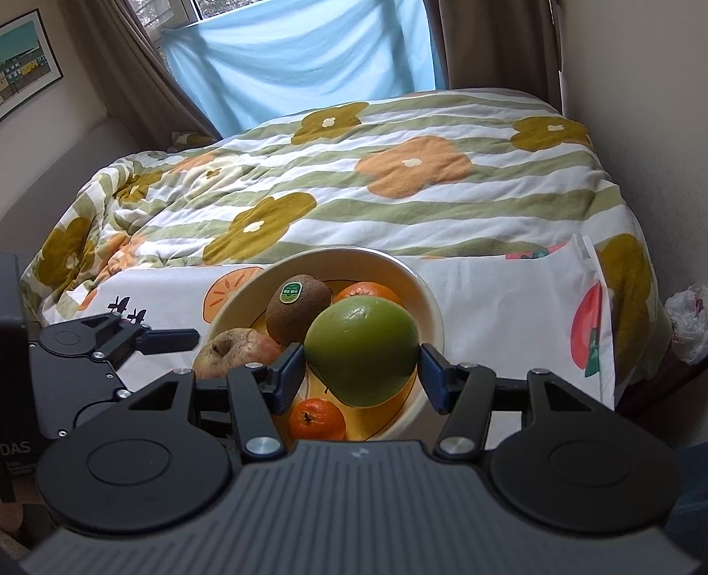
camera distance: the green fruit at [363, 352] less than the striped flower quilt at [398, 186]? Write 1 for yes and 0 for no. 1
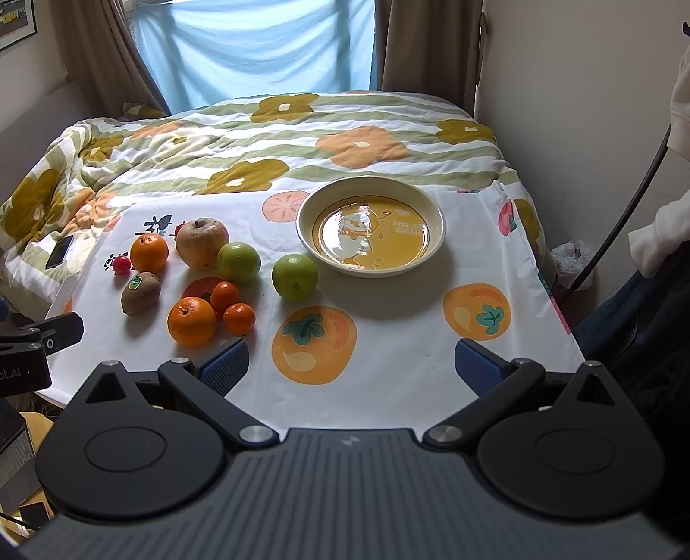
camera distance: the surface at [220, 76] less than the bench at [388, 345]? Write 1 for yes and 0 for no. 0
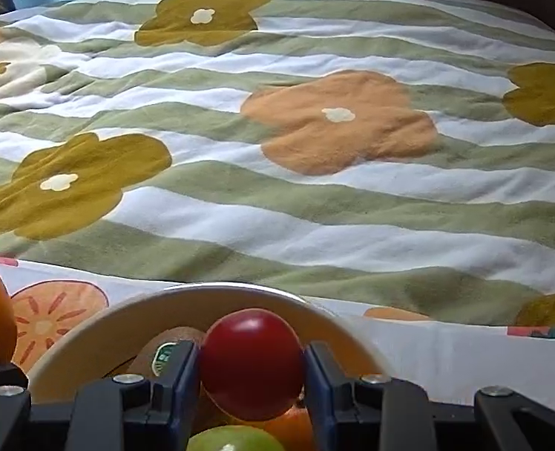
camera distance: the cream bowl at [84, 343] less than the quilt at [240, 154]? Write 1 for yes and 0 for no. 1
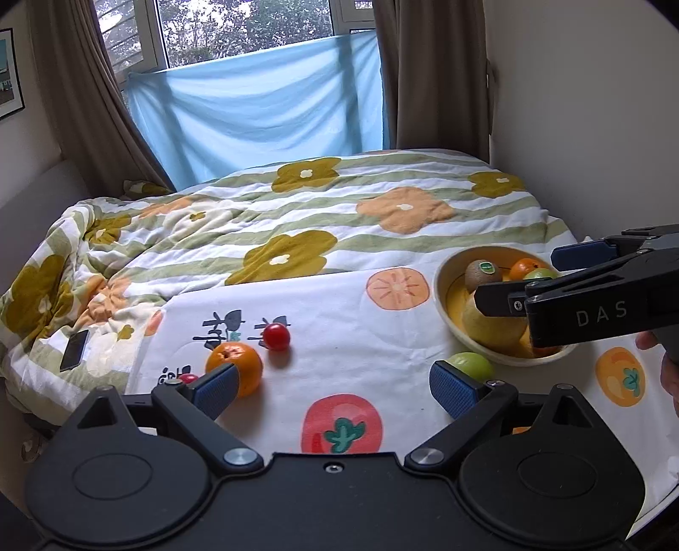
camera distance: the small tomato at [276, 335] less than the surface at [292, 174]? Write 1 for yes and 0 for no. 1
